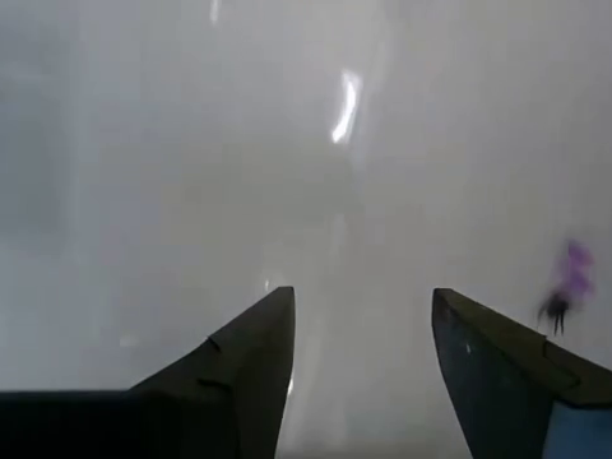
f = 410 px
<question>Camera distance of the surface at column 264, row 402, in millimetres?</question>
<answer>Approx. 75 millimetres.</answer>
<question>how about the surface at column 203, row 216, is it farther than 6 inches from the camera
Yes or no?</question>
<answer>Yes.</answer>
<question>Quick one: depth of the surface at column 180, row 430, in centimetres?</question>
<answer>Approx. 4.3 centimetres.</answer>
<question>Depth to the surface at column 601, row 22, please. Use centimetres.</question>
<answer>Approx. 24.1 centimetres.</answer>
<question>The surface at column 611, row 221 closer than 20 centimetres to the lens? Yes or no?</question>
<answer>No.</answer>
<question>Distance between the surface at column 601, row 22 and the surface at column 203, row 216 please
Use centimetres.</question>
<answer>Approx. 26.7 centimetres.</answer>
